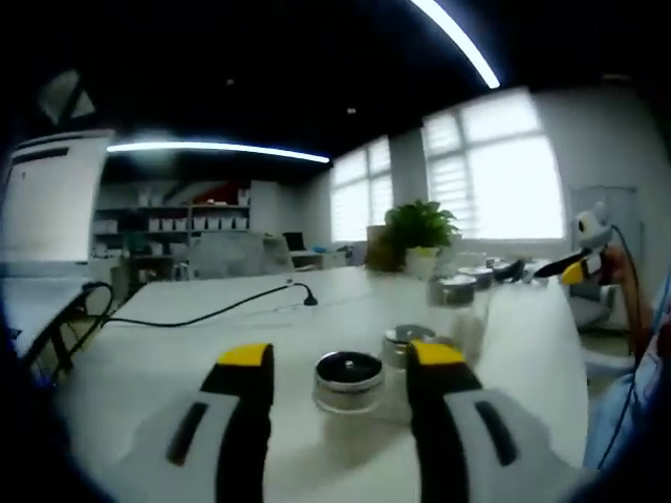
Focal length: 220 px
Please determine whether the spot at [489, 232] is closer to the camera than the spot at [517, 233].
No.
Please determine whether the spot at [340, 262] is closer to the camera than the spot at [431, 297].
No.
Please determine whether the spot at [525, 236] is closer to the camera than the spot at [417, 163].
Yes.
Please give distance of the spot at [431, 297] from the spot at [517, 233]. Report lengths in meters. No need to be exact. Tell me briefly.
About 2.4 m apart.
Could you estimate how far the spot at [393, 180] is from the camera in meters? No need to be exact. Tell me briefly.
That's 3.2 m.
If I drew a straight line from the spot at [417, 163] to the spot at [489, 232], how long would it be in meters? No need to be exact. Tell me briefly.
1.4 m or so.
